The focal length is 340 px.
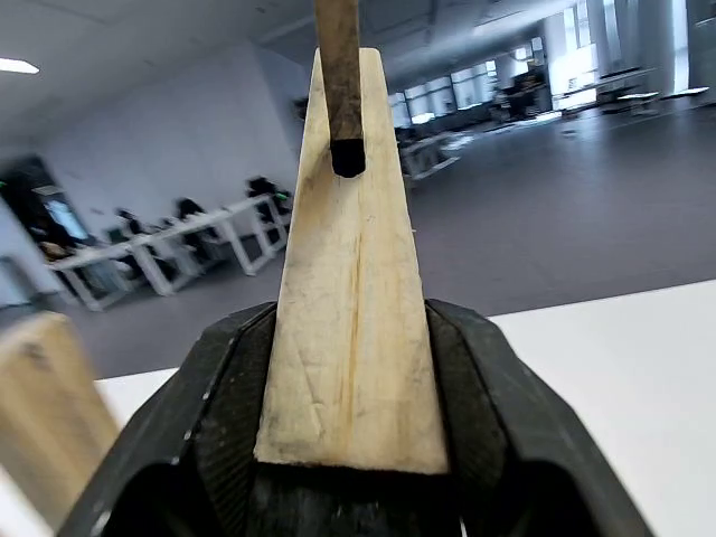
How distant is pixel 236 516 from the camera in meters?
0.063

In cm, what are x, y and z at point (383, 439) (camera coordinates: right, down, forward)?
(0.6, 3.1, 6.9)

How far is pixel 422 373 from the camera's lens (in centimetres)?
7.6

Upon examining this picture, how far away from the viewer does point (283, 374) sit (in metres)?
0.078

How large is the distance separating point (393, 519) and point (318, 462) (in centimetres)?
1.7

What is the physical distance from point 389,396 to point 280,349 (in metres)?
0.028

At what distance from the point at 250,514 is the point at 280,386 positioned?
2.4 cm

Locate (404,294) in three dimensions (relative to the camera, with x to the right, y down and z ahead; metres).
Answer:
(0.013, 0.002, 0.088)

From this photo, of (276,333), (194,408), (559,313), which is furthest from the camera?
(559,313)

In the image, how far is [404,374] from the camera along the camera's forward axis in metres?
0.076

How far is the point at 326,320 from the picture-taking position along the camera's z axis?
85 millimetres

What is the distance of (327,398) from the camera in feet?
0.243

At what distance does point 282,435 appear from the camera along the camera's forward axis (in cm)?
7.1

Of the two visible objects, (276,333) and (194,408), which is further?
(276,333)

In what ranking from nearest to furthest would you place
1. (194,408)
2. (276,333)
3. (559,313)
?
(194,408) → (276,333) → (559,313)

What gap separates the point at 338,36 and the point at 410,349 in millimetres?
84

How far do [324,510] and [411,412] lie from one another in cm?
2.5

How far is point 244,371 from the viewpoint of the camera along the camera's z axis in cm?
6.9

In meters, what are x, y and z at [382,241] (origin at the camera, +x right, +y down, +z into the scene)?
(0.008, -0.013, 0.097)

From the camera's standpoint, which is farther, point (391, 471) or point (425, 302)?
point (425, 302)

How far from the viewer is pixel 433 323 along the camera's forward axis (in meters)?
0.084

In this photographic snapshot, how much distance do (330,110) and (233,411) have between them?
88 mm

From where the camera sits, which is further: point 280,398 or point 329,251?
point 329,251
